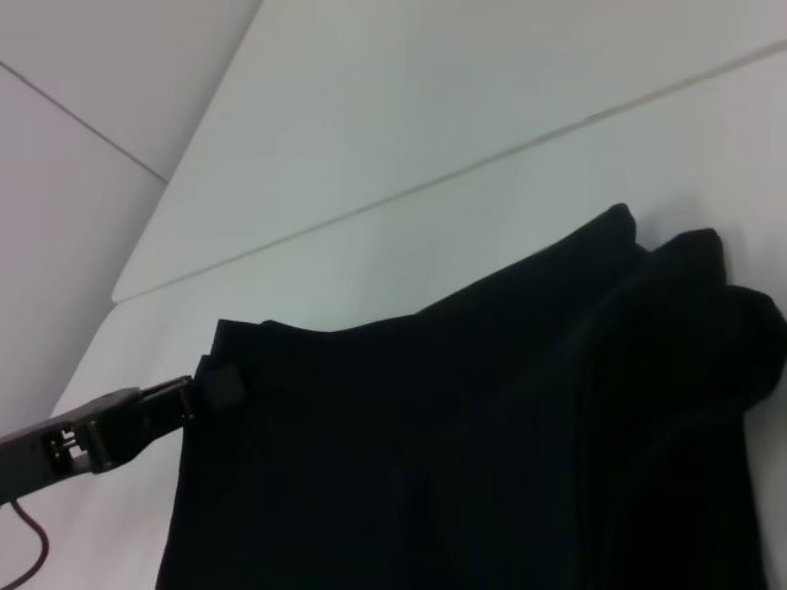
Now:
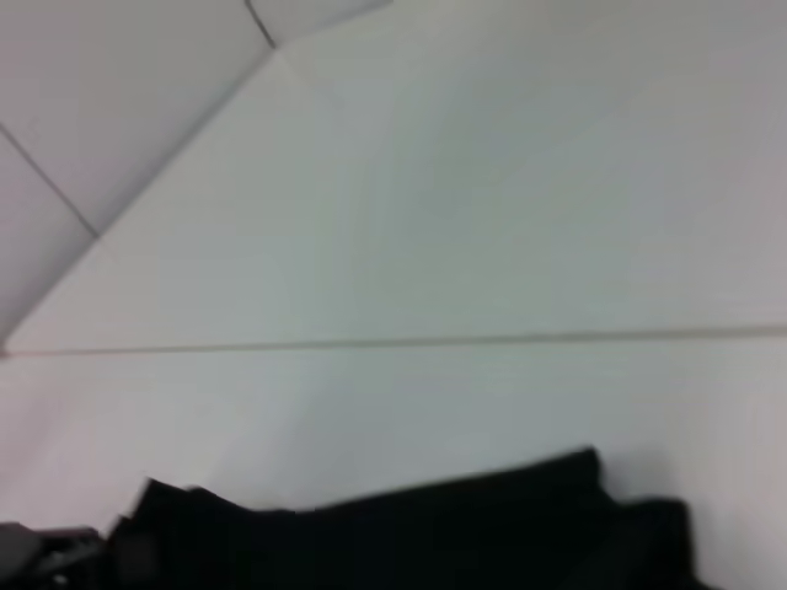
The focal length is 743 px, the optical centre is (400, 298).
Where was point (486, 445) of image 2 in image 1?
[528, 245]
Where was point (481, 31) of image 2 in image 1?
out of view
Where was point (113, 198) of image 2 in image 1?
[172, 146]
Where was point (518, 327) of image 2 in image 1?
[544, 133]
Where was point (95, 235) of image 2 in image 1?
[165, 182]
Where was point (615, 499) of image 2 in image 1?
[651, 252]
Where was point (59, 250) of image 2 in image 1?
[138, 204]
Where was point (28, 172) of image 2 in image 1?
[90, 139]
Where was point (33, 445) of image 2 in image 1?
[154, 367]
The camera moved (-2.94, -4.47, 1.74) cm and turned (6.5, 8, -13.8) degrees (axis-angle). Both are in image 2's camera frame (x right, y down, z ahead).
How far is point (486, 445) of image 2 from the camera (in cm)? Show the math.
Match in image 1: (528, 245)
Lens distortion: small
Corrected for the turn = (528, 245) rotated by (-6.5, -8, 13.8) degrees = (423, 348)
Parallax in y = 348 - 445 = -97 px
Pixels from centre = 348 - 298 = 50 px
Depth = (focal length * move down - pixels from centre * move ahead) / parallax = (743 * (-4.47) - 50 * 1.74) / (-97) = (-3321.21 - 87) / (-97) = -3408.21 / (-97) = 35.1 cm
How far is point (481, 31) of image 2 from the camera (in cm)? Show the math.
Match in image 1: out of view, so can't triangulate
Estimated depth: about 76.4 cm
